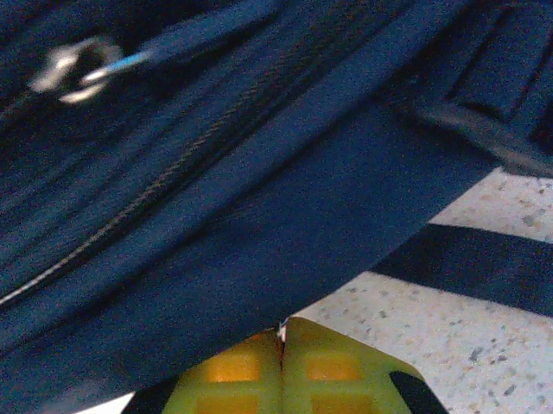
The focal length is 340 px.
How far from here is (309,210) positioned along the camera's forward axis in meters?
0.065

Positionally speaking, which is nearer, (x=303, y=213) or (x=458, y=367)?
(x=303, y=213)

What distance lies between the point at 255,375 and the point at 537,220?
0.119 metres

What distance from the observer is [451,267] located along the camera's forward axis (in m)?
0.120

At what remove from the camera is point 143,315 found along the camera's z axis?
0.061 m

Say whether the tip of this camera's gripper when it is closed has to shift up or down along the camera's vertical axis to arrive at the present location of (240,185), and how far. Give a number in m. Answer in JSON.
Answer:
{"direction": "up", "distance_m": 0.039}

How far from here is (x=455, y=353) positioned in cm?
11.9

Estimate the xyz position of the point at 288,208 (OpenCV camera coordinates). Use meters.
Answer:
(0.002, 0.000, 0.065)

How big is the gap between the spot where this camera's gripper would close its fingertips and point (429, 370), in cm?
6.2

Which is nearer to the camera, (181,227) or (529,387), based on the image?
(181,227)

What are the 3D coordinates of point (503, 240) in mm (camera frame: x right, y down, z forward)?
(81, 11, 120)

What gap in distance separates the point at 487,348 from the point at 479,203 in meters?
0.052

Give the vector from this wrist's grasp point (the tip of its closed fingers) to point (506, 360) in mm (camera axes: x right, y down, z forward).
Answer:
(79, 19, 25)

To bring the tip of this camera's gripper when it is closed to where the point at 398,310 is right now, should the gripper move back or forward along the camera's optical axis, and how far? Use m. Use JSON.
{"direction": "forward", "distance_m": 0.028}

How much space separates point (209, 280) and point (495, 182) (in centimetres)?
11.5

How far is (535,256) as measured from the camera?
0.117 meters

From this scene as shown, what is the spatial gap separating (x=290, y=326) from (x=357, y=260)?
0.092ft

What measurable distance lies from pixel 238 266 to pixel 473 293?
9.7 cm

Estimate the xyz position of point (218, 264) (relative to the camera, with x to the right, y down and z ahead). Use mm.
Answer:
(-11, 10, 62)

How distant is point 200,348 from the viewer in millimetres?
62

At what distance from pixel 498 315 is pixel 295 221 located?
0.328ft

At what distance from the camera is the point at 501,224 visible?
0.403 ft

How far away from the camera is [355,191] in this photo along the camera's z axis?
0.067 metres

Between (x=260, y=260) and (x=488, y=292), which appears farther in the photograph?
(x=488, y=292)

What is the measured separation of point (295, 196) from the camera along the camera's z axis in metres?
0.065
